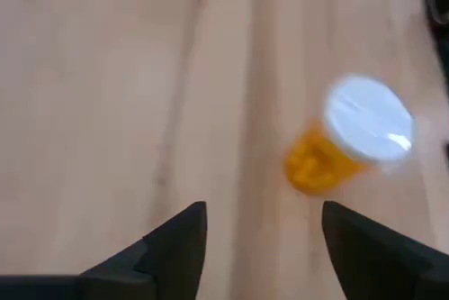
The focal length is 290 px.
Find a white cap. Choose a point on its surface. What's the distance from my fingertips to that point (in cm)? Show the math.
Where the fingertips would meet: at (267, 216), depth ≈ 11.0 cm
White cap: at (368, 121), depth ≈ 13.8 cm
Ahead = object depth - fingertip depth = 13.8 - 11.0 = 2.8 cm
Right of the fingertips ≈ 5.1 cm
Down from the fingertips ≈ -4.0 cm
Total distance = √(ahead² + right² + down²) = √(2.8² + 5.1² + (-4.0)²) = 7.1 cm
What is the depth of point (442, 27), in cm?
27.4
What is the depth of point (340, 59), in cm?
24.5
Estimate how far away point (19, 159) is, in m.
0.157
